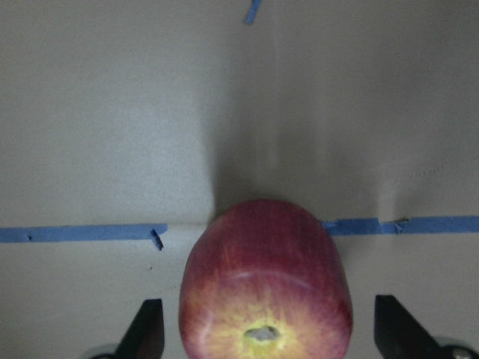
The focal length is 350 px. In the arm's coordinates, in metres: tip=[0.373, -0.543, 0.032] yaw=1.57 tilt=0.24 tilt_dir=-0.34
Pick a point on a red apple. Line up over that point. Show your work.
Red apple: at (265, 293)
Where the gripper would land: (266, 304)
Offset right in the picture ≈ 0.000 m
Offset up in the picture ≈ 0.027 m
Picture right, in the arm's axes = (cos(yaw), sin(yaw)) = (cos(1.57), sin(1.57)) = (0.001, 1.000)
Picture up, in the arm's axes = (-sin(yaw), cos(yaw)) = (-1.000, 0.001)
Move = offset right × picture right + offset up × picture up = 0.000 × (0.001, 1.000) + 0.027 × (-1.000, 0.001) = (-0.027, 0.000) m
Goal = tip + move = (0.373, -0.543) + (-0.027, 0.000) = (0.346, -0.543) m
Distance to move = √((-0.027)² + 0.000²) = 0.027 m
Lined up to begin with (within 0.02 m)? 0.027 ≥ 0.02, so no
